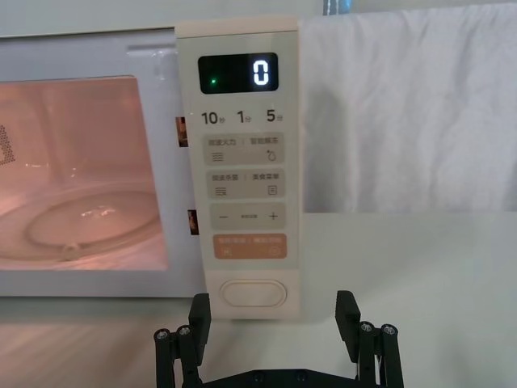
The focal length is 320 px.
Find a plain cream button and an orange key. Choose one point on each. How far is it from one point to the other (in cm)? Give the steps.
Plain cream button: pixel (254, 293), depth ~ 27.3 cm
Orange key: pixel (249, 246), depth ~ 25.6 cm
Gap across the image ~ 4.3 cm
Depth gap = 27.3 - 25.6 = 1.7 cm
Straight-line distance = sqrt(gap across the image**2 + depth gap**2) = sqrt(4.3**2 + 1.7**2) = 4.6 cm
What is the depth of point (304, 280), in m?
0.355
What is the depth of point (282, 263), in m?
0.261
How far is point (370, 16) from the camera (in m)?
0.495
